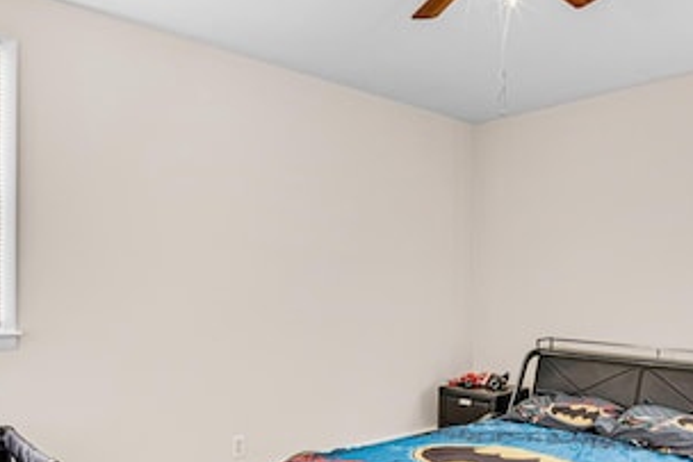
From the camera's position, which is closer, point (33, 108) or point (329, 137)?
point (33, 108)

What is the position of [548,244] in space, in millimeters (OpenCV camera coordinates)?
(1491, 112, 4545)

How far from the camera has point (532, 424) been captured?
3664mm

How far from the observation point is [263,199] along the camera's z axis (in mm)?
3939

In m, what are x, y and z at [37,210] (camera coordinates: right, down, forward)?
(-1.45, -0.08, 3.16)

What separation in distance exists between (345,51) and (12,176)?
1.84 m

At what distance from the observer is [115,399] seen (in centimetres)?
329

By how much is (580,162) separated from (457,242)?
113 cm

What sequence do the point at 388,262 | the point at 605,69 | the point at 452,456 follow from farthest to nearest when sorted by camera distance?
1. the point at 388,262
2. the point at 605,69
3. the point at 452,456

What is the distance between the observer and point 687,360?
3.71 m

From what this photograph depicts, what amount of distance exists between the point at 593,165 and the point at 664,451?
203 centimetres

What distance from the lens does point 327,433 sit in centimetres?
413

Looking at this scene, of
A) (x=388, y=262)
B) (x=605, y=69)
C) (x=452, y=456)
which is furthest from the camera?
(x=388, y=262)

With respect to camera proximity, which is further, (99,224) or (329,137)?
(329,137)

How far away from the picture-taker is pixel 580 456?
9.91 ft

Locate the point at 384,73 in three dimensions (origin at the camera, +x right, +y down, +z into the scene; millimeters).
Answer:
(256, -970, 4110)

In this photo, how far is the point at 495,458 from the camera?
9.82 ft

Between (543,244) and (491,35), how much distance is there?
174 cm

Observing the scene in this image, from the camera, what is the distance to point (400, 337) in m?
4.57

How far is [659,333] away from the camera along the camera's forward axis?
3.87m

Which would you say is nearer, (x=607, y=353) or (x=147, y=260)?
(x=147, y=260)

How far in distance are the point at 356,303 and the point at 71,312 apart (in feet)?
5.99

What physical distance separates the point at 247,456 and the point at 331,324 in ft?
3.28
